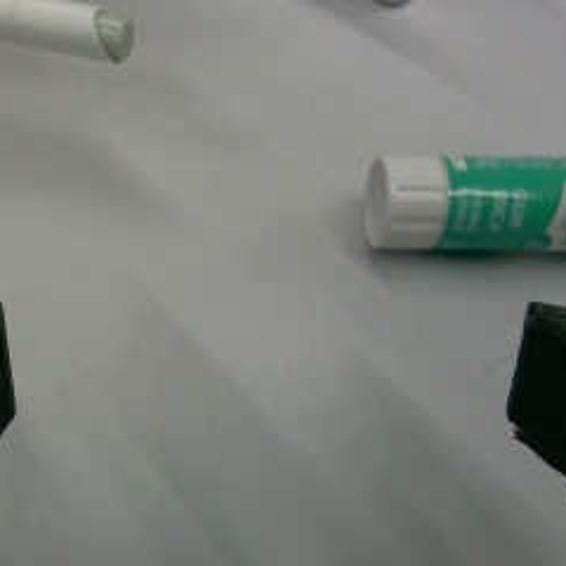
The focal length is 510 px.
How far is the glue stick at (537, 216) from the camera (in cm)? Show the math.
Real span ≈ 2.3 cm
Opposite edges: (537, 159), (537, 251)
Span in pixels = 251 - 159 = 92 px
Depth = focal length × real span / span in pixels = 510 × 2.3 / 92 = 12.8 cm
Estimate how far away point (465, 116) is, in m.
0.169
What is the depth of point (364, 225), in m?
0.150
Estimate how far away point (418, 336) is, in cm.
13.3
